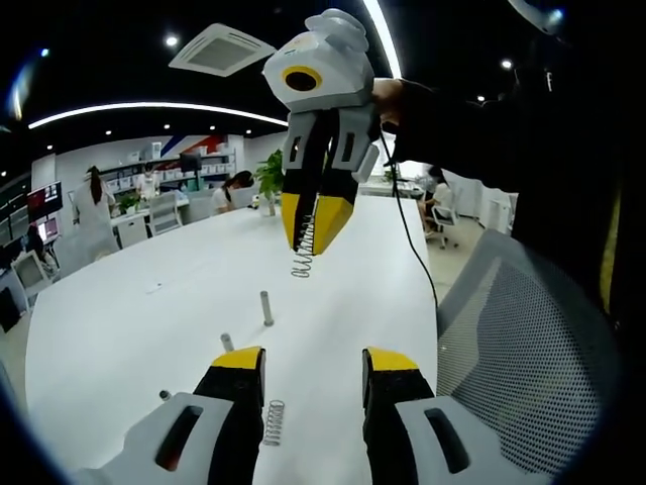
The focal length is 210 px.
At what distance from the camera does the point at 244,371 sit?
0.076 meters

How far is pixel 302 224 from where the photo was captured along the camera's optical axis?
0.585ft

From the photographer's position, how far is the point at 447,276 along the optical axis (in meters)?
2.043

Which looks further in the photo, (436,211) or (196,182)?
(196,182)

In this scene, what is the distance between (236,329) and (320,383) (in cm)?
16.0

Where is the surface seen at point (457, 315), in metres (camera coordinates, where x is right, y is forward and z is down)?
(0.215, 0.269, 0.100)

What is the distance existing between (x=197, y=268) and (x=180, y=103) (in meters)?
4.067

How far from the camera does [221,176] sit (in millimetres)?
5653

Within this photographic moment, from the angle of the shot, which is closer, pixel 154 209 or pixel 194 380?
pixel 194 380

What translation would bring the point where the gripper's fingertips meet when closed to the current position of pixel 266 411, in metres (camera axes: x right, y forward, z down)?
(-0.058, 0.058, 0.111)

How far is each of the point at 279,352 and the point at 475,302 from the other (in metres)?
0.288

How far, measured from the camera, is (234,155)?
235.68 inches

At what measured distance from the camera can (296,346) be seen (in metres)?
0.274

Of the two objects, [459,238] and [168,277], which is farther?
[459,238]

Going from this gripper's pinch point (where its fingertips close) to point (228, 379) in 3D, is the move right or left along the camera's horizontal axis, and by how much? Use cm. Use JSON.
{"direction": "left", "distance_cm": 3.9}

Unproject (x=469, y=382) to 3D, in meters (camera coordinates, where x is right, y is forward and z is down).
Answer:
(0.176, 0.166, 0.153)

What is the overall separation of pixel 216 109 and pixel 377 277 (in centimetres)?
488.6

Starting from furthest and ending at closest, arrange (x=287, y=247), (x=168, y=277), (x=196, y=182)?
(x=196, y=182), (x=287, y=247), (x=168, y=277)

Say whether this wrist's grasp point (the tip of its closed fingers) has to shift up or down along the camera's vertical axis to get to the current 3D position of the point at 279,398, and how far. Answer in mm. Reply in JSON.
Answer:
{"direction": "down", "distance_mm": 104}

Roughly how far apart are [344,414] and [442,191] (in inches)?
122.73

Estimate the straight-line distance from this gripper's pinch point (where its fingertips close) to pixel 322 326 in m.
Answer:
0.204

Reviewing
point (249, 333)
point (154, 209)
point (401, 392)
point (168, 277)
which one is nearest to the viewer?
point (401, 392)

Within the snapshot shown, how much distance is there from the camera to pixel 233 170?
6004 millimetres

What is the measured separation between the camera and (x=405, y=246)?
2.081 ft

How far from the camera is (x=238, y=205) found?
1557 millimetres

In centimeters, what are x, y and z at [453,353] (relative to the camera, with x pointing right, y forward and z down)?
(18.8, 22.9, 14.2)

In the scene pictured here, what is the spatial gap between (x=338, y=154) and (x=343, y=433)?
25.4 centimetres
